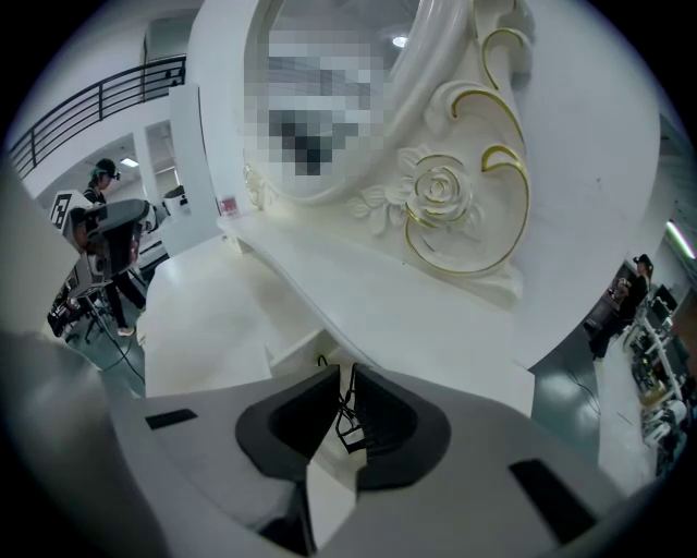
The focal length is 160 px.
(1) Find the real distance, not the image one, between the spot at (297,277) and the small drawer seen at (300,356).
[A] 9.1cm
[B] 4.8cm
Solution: [A] 9.1cm
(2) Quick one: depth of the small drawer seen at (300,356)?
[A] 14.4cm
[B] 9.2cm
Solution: [A] 14.4cm
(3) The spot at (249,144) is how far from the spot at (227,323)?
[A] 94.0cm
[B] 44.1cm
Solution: [B] 44.1cm
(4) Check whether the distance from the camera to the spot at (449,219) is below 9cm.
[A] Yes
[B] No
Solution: [B] No
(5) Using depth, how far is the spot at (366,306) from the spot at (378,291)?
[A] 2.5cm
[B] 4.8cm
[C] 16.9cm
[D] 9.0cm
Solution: [A] 2.5cm
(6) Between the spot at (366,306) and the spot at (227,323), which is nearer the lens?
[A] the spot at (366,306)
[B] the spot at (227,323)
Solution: [A] the spot at (366,306)
